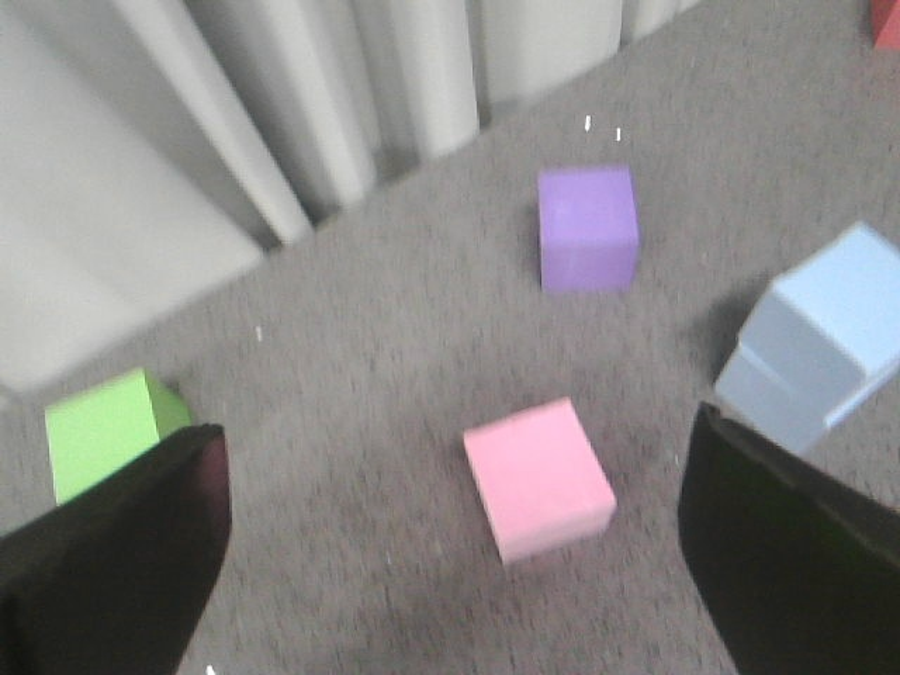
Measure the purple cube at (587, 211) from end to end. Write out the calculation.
True size: about 8.0 cm
Edges: (586, 168), (591, 289)
Size in pixels = sqrt((591 - 586)^2 + (289 - 168)^2) = 121 px
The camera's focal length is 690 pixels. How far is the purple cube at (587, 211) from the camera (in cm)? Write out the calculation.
Distance = focal length * true size / size in pixels = 690 * 8.0 / 121 = 45.6 cm
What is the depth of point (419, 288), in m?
0.49
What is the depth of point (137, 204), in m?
0.42
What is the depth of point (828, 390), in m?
0.33
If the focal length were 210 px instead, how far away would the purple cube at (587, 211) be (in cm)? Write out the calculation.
Distance = focal length * true size / size in pixels = 210 * 8.0 / 121 = 13.9 cm
